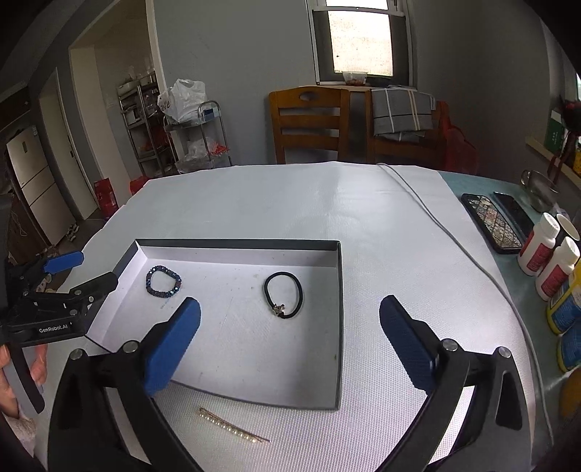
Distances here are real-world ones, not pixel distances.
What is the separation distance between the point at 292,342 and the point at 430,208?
31.0 cm

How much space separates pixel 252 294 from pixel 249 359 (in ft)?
0.251

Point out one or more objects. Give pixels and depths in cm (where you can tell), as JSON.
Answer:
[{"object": "shallow dark grey box", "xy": [236, 244], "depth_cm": 25.8}, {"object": "gold bar clip", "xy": [231, 427]}, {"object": "blue beaded bracelet", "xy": [148, 280]}, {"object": "silver charm", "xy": [279, 309], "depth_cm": 21.7}, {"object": "cable", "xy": [435, 219]}]

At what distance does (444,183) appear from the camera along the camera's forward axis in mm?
381

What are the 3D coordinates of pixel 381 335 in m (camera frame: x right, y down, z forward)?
(0.090, 0.094, 0.188)

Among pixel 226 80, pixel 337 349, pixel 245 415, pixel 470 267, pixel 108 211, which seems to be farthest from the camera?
pixel 108 211

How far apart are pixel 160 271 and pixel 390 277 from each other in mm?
304

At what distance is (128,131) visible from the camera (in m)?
1.741

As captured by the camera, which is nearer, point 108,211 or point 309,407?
point 309,407

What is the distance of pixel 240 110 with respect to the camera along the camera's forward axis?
1066 mm

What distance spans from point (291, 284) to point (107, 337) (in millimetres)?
255

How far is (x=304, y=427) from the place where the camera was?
0.437ft

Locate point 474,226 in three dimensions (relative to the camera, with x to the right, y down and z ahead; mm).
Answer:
(310, -20, 276)

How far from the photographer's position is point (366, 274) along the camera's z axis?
0.246 m

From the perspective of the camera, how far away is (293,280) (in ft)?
0.819

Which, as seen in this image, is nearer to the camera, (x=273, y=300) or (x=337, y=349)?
(x=337, y=349)

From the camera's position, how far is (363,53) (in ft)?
2.737

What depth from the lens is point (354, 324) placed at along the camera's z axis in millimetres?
202
